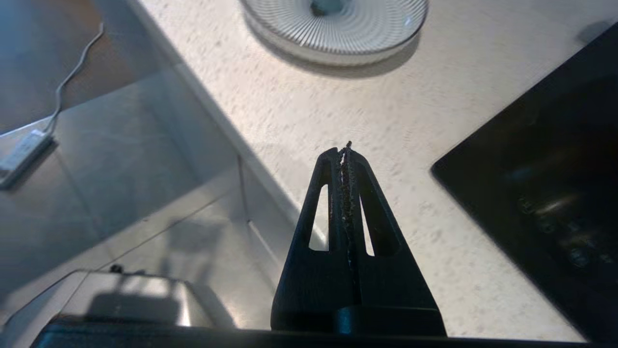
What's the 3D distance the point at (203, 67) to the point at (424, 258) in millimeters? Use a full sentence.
As the crow flies, the point at (203, 67) to the point at (424, 258) is 230 millimetres.
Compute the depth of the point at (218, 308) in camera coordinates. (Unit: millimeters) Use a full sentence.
The point at (218, 308) has a depth from the camera of 924 millimetres.
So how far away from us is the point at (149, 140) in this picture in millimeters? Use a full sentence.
From the lens, the point at (149, 140) is about 1087 millimetres away.
